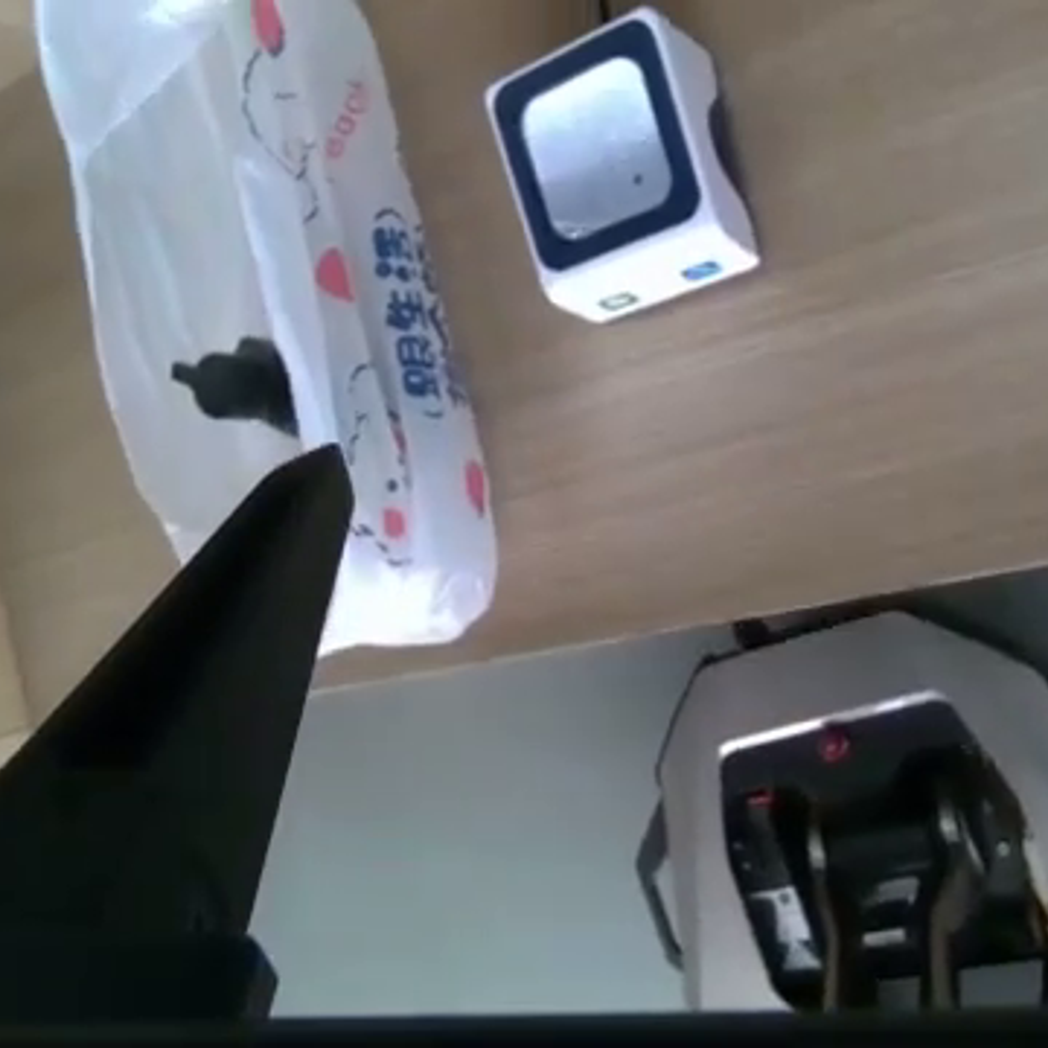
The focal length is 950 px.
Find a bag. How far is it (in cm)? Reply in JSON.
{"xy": [216, 263], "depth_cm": 52.1}
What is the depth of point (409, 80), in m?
0.553
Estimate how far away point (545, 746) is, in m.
1.356
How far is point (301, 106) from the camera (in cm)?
47.2
